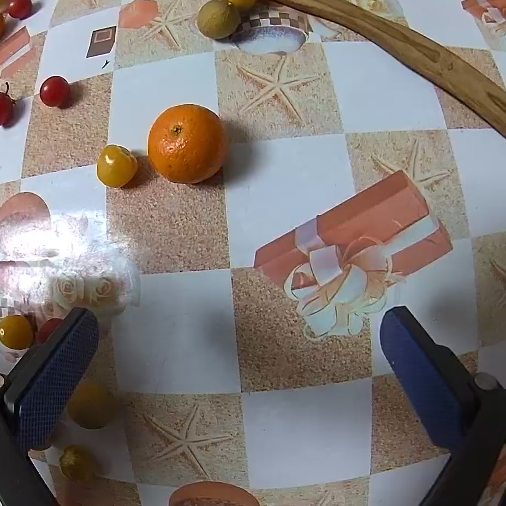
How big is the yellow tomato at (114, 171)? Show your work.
Actual size ≈ 2.2 cm
Edges: (109, 187), (124, 147)
Apparent size = √((124 - 109)² + (187 - 147)²) = 43 px
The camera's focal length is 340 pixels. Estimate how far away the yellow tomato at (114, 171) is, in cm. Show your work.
Depth = focal length × actual size / apparent size = 340 × 2.2 / 43 = 17.4 cm
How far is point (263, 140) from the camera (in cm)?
17.4
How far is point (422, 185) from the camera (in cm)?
16.1
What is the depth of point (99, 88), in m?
0.191
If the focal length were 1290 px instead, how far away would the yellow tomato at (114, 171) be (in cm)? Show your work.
Depth = focal length × actual size / apparent size = 1290 × 2.2 / 43 = 66.0 cm
